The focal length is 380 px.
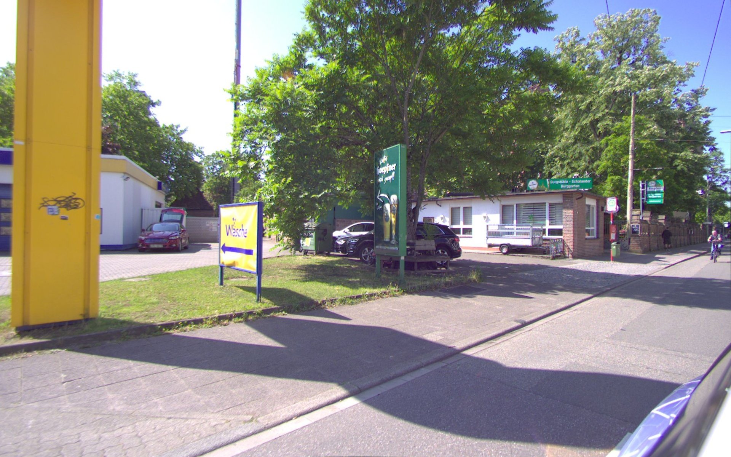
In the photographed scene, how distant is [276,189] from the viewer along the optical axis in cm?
890

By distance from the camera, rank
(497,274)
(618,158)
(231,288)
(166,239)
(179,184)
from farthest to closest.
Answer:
(179,184) > (618,158) > (166,239) > (497,274) > (231,288)

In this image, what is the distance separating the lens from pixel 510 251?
2115 cm

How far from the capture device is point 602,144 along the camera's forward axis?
3657 cm

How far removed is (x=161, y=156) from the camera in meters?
42.6

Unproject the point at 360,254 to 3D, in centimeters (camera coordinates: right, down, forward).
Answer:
(1, 114, 1457)

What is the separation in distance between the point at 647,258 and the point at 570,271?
979 centimetres

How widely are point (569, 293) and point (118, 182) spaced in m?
19.6

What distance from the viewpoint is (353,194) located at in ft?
55.6

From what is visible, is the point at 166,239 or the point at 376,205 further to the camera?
the point at 166,239

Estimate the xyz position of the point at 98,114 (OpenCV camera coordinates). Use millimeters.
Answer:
(-3567, -1435, 5137)

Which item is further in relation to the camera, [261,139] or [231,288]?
[261,139]

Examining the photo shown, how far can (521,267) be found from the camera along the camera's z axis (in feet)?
47.1

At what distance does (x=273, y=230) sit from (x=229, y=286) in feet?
9.83

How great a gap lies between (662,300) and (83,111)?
11208 millimetres

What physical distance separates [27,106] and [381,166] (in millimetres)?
6852

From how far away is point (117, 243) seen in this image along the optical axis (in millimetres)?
18481

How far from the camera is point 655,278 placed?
1208 cm

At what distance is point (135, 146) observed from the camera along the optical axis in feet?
124

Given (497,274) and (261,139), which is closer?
(261,139)

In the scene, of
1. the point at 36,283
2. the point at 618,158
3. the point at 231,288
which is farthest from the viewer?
the point at 618,158

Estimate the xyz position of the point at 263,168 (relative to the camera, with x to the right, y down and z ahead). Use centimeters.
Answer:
(-235, -129, 916)

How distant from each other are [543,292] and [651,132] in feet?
104
